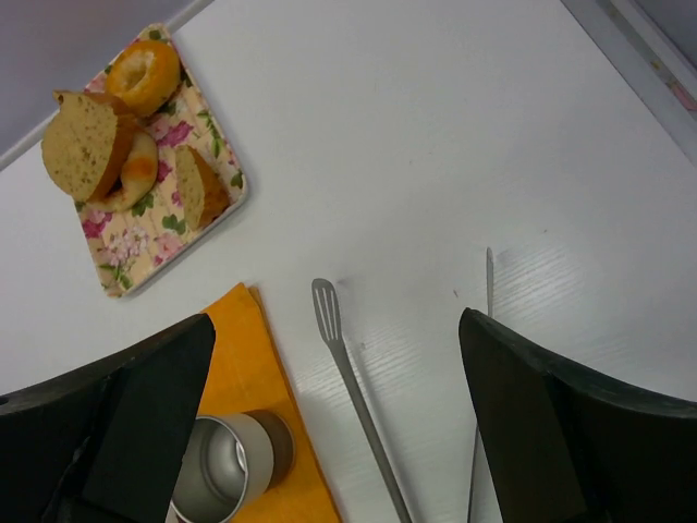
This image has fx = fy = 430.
Which is the more distant of the spot at pixel (305, 23) and the spot at pixel (595, 315)? Format: JSON
=> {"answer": "spot at pixel (305, 23)"}
Is the spot at pixel (260, 466) in excess of 700 millimeters from the lens? Format: JSON
=> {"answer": false}
Which of the spot at pixel (251, 476) and the spot at pixel (20, 269) is the camera farther from? Format: JSON
=> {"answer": "spot at pixel (20, 269)"}
Which of the two, the spot at pixel (77, 20) or the spot at pixel (655, 44), is further from the camera? Format: JSON
=> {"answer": "spot at pixel (77, 20)"}
